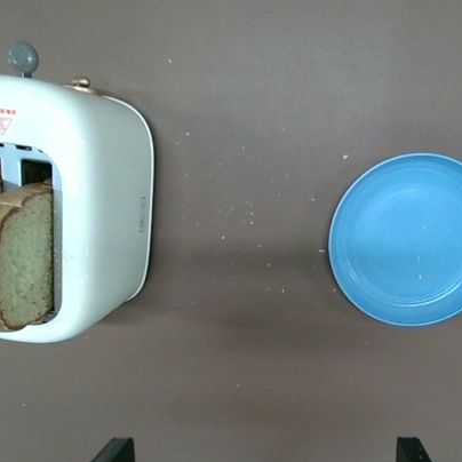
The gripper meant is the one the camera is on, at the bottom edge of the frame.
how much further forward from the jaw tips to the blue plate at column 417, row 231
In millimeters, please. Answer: 359 millimeters
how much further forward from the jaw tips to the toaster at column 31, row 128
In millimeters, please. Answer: 190 millimeters
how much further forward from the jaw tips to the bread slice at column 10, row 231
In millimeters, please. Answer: 154 millimeters
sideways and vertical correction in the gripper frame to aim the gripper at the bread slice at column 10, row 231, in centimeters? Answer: 19.1 centimeters left / 8.3 centimeters up
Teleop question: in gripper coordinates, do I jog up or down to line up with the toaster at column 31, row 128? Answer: Up
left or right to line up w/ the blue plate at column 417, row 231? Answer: Right
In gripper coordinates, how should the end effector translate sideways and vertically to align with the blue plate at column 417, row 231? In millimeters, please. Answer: 152 millimeters right / 87 millimeters up
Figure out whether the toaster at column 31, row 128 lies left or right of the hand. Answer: Left
